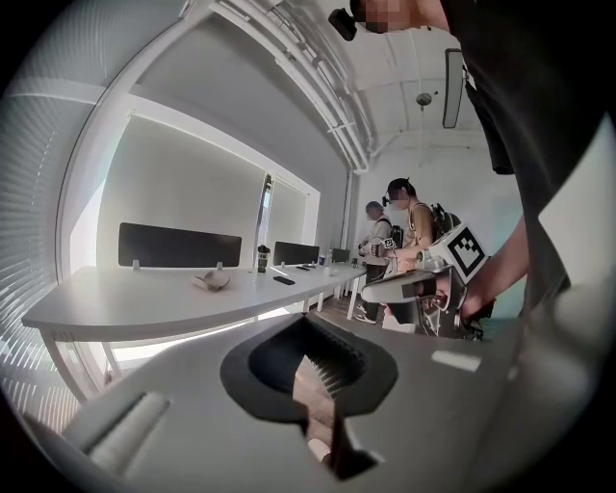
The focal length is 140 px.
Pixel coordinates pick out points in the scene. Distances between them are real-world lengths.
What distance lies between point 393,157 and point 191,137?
4.163m

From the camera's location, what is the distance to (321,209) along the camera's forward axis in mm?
2274

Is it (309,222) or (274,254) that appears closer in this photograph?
(274,254)

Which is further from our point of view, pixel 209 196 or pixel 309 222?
pixel 309 222

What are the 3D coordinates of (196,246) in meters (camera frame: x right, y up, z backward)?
(-0.719, -0.019, -0.818)

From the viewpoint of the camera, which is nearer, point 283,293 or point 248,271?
point 283,293

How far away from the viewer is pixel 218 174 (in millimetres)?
1062

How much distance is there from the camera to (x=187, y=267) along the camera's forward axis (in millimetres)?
775

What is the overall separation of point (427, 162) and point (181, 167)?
4.549m

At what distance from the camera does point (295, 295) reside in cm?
75.4

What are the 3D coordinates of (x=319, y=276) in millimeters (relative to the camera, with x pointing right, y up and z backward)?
(107, -287, -1246)

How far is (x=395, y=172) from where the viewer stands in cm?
309.1

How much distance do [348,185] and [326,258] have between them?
6.985 ft

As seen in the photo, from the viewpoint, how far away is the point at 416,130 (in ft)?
7.904

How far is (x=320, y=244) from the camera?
2.293m

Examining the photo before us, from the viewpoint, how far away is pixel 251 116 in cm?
107.8

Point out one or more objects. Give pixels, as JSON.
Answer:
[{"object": "case", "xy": [213, 281]}]

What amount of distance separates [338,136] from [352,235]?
2174 mm
